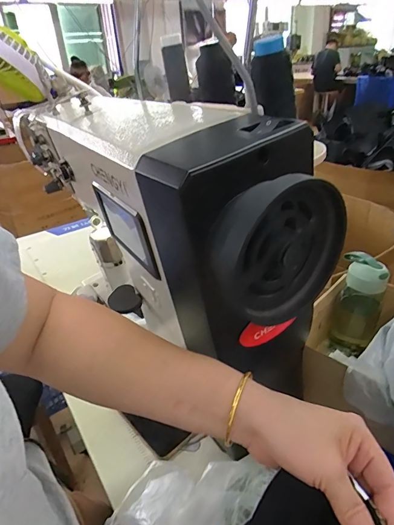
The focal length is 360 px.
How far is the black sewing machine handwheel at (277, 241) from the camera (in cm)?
27.7
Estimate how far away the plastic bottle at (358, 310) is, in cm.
62.9
